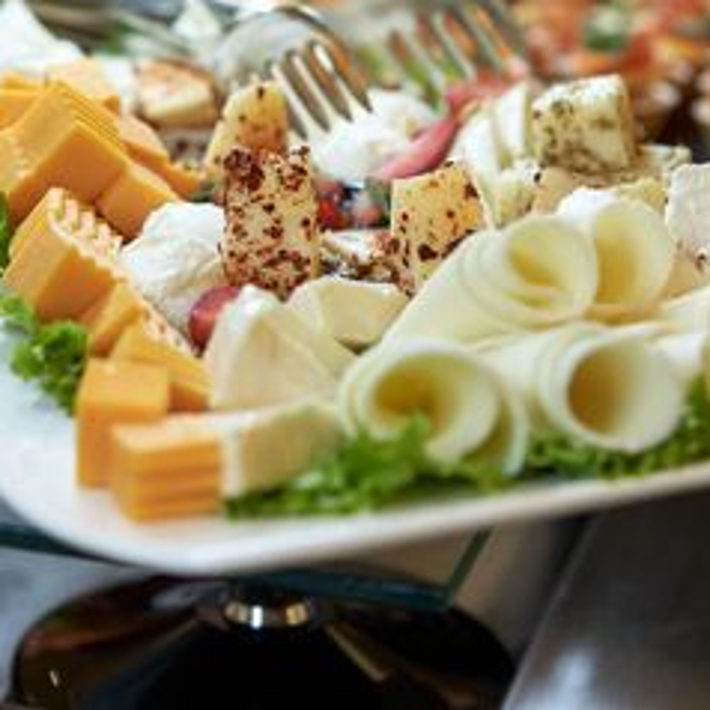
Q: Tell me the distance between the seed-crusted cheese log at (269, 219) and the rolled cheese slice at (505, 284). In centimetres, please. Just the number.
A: 9.8
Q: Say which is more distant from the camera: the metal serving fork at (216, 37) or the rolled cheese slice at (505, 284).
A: metal serving fork
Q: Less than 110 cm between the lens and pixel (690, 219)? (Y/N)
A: Y
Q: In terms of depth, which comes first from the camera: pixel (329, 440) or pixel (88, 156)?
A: pixel (329, 440)
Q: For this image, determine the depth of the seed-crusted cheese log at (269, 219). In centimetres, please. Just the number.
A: 86.0
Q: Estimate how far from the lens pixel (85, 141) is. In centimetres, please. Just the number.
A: 89.0
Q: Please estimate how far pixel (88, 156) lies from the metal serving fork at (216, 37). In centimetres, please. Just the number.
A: 19.9
